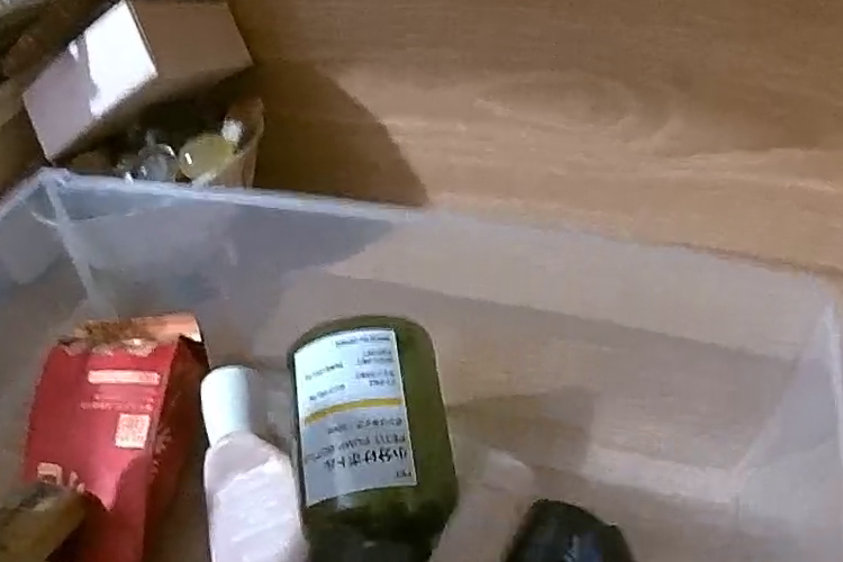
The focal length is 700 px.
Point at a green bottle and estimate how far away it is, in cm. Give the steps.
Position in the image: (373, 440)
Endpoints: (364, 315), (382, 537)
Apparent size = √((382 - 364)² + (537 - 315)²) = 223 px
Real size ≈ 5.6 cm
Depth = focal length × real size / apparent size = 700 × 5.6 / 223 = 17.6 cm
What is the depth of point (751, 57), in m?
0.225
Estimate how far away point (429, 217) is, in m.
0.177
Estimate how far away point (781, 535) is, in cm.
15.2
